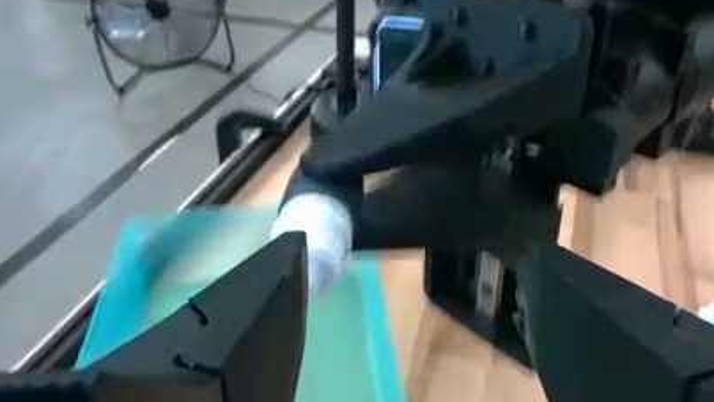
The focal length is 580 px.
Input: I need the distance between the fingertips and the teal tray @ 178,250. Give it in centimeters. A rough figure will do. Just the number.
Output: 39
